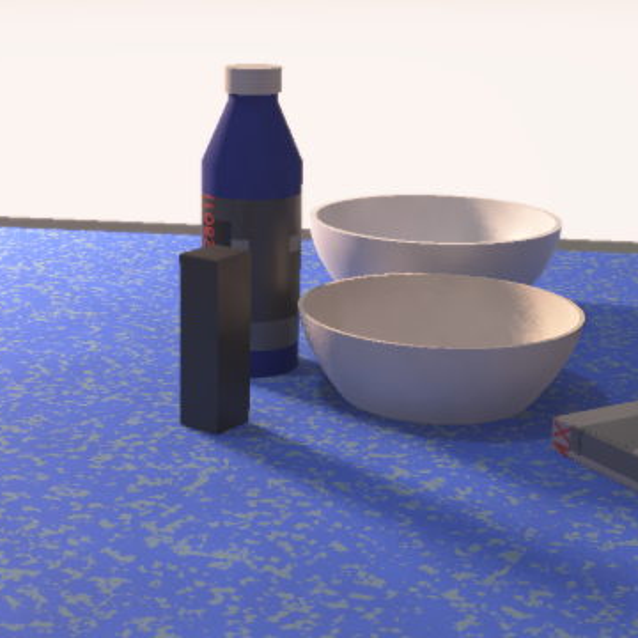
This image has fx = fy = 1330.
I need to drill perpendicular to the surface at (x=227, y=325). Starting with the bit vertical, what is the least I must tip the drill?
90°
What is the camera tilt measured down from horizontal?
16°
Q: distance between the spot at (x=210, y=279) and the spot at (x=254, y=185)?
91 millimeters
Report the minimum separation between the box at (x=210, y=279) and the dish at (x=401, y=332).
36 millimeters
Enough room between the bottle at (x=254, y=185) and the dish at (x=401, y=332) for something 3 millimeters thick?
Yes
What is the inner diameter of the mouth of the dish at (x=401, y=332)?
138 millimeters
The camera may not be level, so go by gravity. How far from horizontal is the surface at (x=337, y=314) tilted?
66°
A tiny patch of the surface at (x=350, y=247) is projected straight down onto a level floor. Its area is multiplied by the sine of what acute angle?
10°
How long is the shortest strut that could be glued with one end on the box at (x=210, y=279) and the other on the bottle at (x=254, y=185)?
55 millimeters
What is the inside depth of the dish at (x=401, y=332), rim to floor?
43 millimeters
